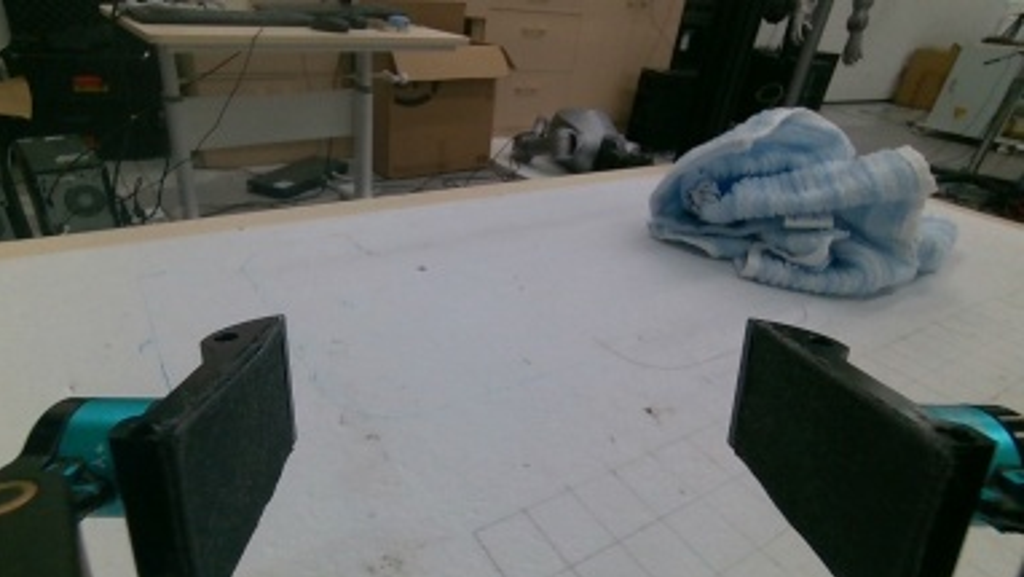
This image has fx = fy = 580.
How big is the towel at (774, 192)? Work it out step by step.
True size: about 19.7 cm
Edge pixels: (681, 158), (945, 256)
Size in the image = sqrt((945 - 681)^2 + (256 - 158)^2) = 282 px
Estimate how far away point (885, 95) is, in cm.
388.7
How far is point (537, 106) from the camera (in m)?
2.792
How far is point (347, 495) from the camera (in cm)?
19.1
